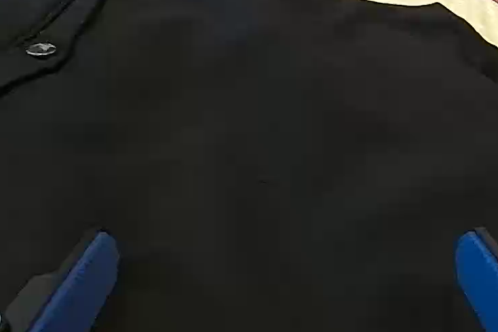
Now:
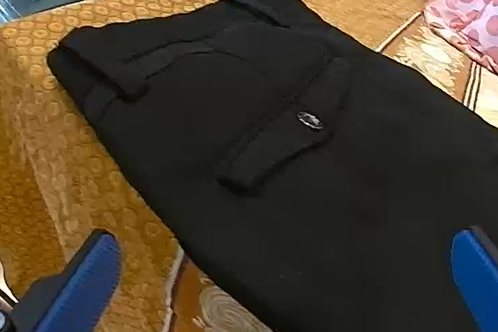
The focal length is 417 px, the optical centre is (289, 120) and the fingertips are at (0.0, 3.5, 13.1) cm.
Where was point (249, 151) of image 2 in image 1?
out of view
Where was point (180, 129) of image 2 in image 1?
out of view
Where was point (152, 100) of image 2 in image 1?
out of view
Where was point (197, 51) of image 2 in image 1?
out of view
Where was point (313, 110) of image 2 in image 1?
[49, 38]
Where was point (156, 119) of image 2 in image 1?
out of view
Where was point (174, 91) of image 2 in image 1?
out of view
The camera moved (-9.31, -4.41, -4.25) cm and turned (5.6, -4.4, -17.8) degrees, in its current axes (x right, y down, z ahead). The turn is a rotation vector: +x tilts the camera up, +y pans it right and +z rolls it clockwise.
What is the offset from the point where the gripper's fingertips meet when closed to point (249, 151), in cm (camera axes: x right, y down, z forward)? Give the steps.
Same point in image 1: out of view, so can't triangulate
Depth ≈ 16.9 cm
Right of the camera = (x - centre x) · depth / focal length = (249 - 289) · 16.9 / 417 = -1.6 cm
Down from the camera = (y - centre y) · depth / focal length = (151 - 120) · 16.9 / 417 = 1.3 cm
From the fingertips = (right, down, depth) - fingertips = (-1.6, 1.3, 16.9) - (0.0, 3.5, 13.1) = (-1.6, -2.2, 3.8) cm
If I closed now, would that point be between the fingertips? no
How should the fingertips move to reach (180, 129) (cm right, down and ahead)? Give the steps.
Same point in image 1: out of view, so can't triangulate
Depth ≈ 16.3 cm
Right of the camera = (x - centre x) · depth / focal length = (180 - 289) · 16.3 / 417 = -4.3 cm
Down from the camera = (y - centre y) · depth / focal length = (129 - 120) · 16.3 / 417 = 0.4 cm
From the fingertips = (right, down, depth) - fingertips = (-4.3, 0.4, 16.3) - (0.0, 3.5, 13.1) = (-4.3, -3.1, 3.2) cm
If I closed now, would that point be between the fingertips? no
